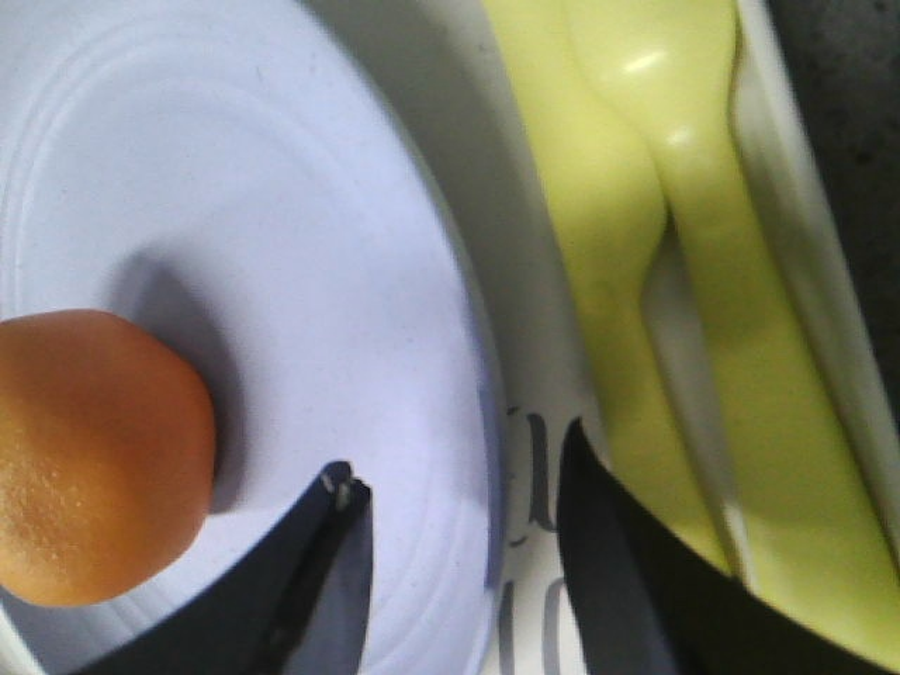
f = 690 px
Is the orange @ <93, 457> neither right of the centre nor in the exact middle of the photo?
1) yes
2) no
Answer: 1
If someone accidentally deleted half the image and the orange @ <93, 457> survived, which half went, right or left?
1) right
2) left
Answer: 1
